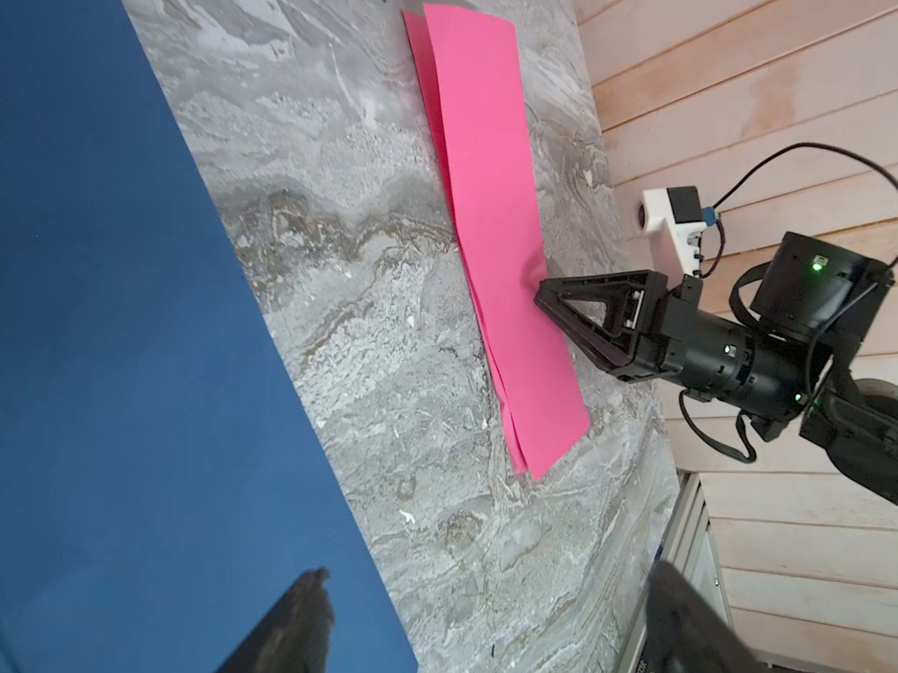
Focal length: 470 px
Tell me the gap between the fingertips and the blue paper at (46, 325). (in cm) Roughly is fine. Number only.
15

